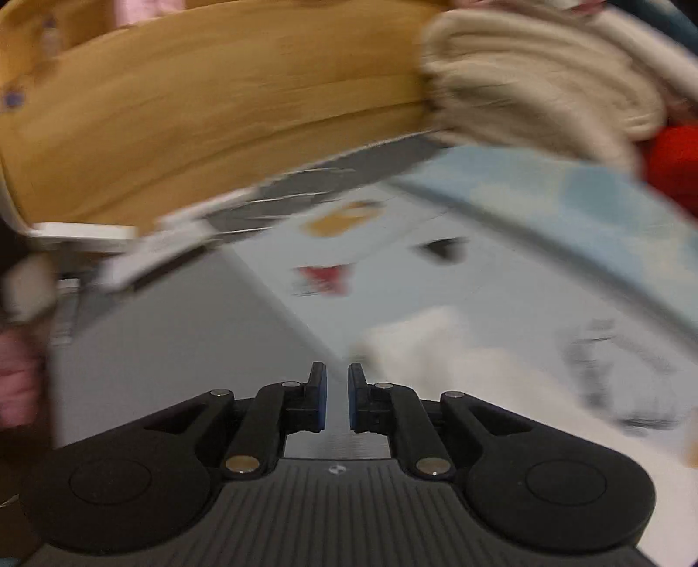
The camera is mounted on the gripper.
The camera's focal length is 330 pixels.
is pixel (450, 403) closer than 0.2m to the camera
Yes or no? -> Yes
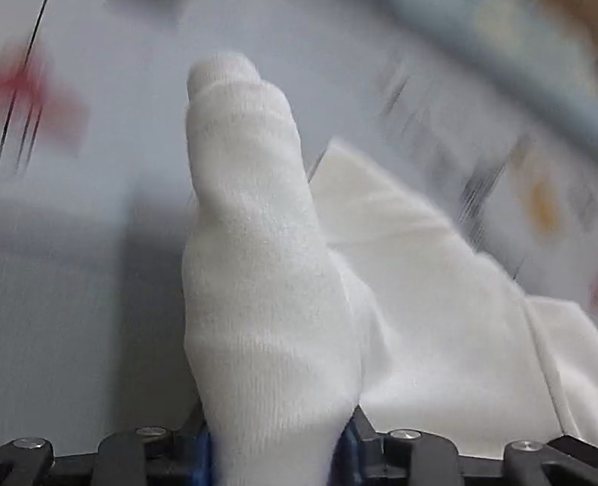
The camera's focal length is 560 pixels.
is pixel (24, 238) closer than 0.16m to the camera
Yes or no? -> No
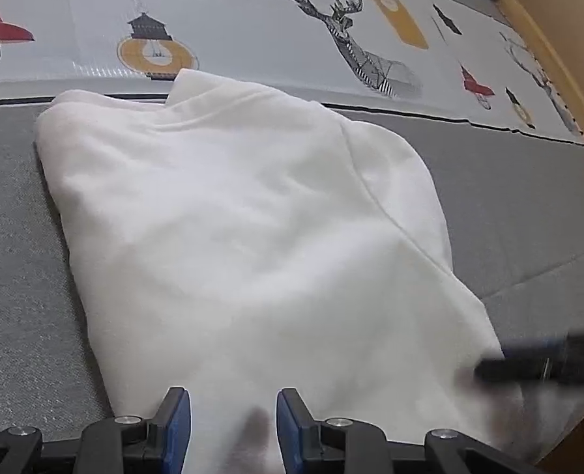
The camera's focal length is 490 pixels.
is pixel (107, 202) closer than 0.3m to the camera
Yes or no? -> Yes
